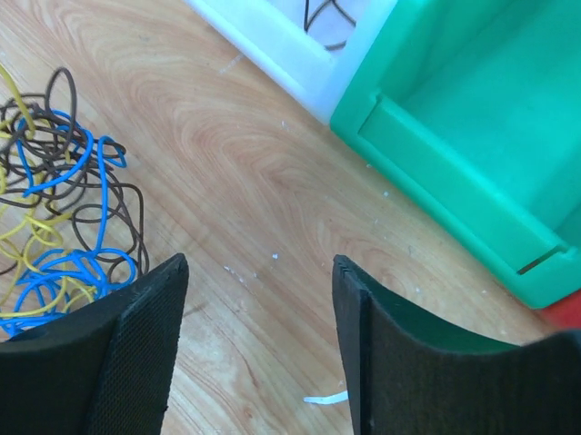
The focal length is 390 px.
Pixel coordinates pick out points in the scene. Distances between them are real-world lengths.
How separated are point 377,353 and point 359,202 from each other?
0.426 feet

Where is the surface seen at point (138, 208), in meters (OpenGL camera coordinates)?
(-0.086, 0.005, -0.219)

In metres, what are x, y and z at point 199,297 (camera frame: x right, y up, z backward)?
(-0.048, -0.042, -0.203)

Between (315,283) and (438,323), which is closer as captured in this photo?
(438,323)

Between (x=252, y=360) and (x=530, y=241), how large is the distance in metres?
0.133

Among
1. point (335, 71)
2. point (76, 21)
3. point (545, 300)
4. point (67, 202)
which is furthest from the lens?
point (76, 21)

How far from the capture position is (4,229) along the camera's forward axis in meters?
0.224

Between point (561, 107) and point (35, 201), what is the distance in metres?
0.296

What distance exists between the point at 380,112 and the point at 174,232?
0.124 meters

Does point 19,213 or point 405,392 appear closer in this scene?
point 405,392

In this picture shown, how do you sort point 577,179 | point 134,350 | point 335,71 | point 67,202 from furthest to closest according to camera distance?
1. point 67,202
2. point 577,179
3. point 335,71
4. point 134,350

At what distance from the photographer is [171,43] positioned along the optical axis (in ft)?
0.810

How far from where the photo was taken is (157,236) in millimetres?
214

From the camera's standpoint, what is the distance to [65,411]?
62 mm

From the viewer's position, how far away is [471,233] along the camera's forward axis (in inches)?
6.53

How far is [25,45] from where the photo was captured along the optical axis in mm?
258

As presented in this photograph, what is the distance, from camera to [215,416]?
0.614 ft

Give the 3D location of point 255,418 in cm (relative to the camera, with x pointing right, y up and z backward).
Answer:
(-1.7, -9.6, -18.5)

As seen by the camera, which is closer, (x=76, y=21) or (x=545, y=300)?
(x=545, y=300)

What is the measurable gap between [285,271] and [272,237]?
20mm

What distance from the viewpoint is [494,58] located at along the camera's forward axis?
8.62 inches

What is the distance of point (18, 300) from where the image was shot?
210mm

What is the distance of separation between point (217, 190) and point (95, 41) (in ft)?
0.460
